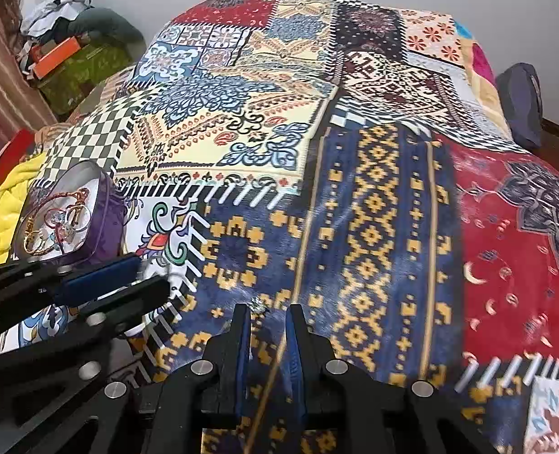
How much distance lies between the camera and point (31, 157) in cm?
65.6

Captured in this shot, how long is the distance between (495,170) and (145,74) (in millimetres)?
549

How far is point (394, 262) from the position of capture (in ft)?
0.46

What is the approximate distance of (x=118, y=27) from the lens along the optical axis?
1.09 m

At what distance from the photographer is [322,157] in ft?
0.53

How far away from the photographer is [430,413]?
2.04 inches

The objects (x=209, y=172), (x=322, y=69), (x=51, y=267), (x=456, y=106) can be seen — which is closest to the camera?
(x=51, y=267)

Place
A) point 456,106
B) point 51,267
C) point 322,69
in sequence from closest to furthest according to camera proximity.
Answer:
point 51,267
point 456,106
point 322,69

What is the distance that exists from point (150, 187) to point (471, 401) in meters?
0.23

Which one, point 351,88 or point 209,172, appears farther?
point 351,88

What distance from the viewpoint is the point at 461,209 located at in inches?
5.48

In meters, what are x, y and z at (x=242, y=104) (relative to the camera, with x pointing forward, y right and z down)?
(0.208, -0.029, -0.098)

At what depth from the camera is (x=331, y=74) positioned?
410 millimetres

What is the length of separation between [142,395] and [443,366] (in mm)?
115

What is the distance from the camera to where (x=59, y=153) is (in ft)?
0.80

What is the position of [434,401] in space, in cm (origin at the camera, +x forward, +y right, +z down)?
(5.6, 4.3, 4.6)

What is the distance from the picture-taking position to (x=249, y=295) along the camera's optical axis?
151 mm

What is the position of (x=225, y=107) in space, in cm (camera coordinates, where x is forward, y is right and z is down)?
(20.7, -4.2, -9.6)

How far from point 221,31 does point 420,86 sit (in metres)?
0.41

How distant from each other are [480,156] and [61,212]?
0.31 metres

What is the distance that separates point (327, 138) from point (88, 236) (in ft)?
0.53

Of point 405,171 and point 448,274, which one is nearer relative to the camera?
point 448,274
